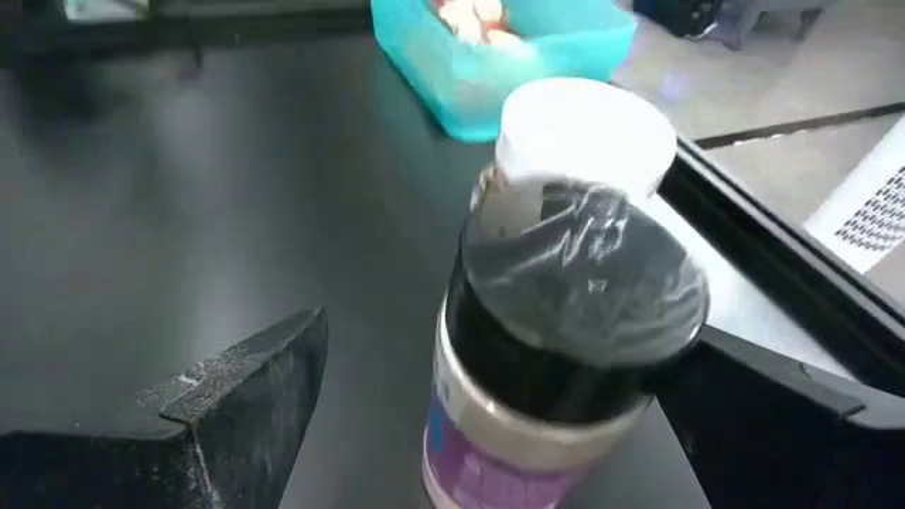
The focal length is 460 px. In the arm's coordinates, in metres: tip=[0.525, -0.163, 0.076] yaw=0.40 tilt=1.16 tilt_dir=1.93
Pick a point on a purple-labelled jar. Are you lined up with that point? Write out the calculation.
Purple-labelled jar: at (567, 369)
Going straight down, the gripper lands at: (495, 328)
Offset right in the picture ~ 0.005 m
Offset up in the picture ~ -0.028 m
Picture right, in the arm's axes = (cos(yaw), sin(yaw)) = (cos(0.40), sin(0.40)) = (0.921, 0.389)
Picture up, in the arm's axes = (-sin(yaw), cos(yaw)) = (-0.389, 0.921)
Move = offset right * picture right + offset up * picture up = 0.005 * (0.921, 0.389) + (-0.028) * (-0.389, 0.921) = (0.015, -0.024) m
Goal = tip + move = (0.525, -0.163) + (0.015, -0.024) = (0.540, -0.187) m
Length of the move = sqrt(0.015**2 + (-0.024)**2) = 0.028 m
Lined up (within 0.02 m)? 0.028 >= 0.02, so no
